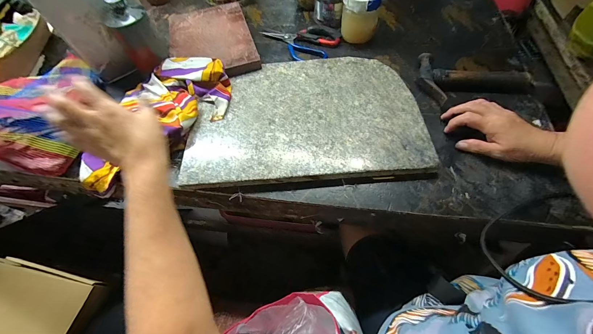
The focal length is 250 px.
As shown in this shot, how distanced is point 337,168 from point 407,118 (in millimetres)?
155

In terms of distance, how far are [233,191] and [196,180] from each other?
59mm

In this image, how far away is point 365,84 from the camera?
18.70 inches

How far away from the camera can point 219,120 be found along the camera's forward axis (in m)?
0.45

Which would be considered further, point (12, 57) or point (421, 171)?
point (12, 57)

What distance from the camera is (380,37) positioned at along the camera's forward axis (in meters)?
0.57

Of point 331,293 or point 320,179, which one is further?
point 331,293

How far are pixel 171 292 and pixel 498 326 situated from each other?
0.28 m

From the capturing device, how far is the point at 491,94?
462 millimetres

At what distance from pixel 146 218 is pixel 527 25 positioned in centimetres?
141.6

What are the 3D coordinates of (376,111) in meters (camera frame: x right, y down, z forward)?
(0.140, -0.097, 0.441)

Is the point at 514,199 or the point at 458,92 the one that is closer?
the point at 514,199

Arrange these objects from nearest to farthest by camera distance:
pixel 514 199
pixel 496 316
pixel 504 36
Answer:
pixel 496 316, pixel 514 199, pixel 504 36

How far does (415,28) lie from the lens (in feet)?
1.93

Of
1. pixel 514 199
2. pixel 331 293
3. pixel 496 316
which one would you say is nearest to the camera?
pixel 496 316

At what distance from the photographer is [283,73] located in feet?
1.66

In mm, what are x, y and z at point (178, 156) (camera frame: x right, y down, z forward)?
(-207, -19, 441)

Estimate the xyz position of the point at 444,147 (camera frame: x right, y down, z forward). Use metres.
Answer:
(0.243, -0.032, 0.416)

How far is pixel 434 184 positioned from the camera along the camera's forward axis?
0.39 metres

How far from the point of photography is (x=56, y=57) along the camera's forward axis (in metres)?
0.61

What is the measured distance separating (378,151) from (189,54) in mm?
442

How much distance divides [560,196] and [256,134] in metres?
0.46

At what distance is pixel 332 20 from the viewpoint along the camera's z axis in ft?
1.96
